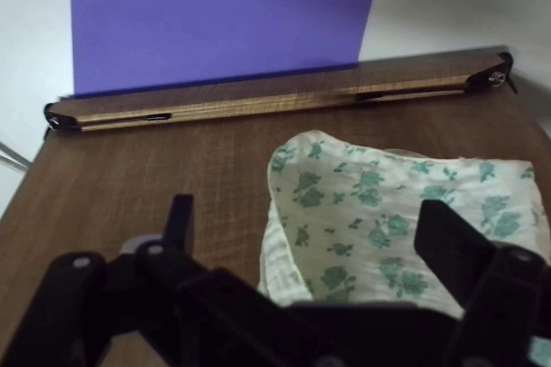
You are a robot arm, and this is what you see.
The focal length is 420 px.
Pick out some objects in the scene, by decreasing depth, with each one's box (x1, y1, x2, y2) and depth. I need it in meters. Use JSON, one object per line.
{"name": "wooden bar", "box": [47, 51, 507, 131], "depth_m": 0.326}
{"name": "white floral cloth", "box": [258, 131, 551, 317], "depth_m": 0.251}

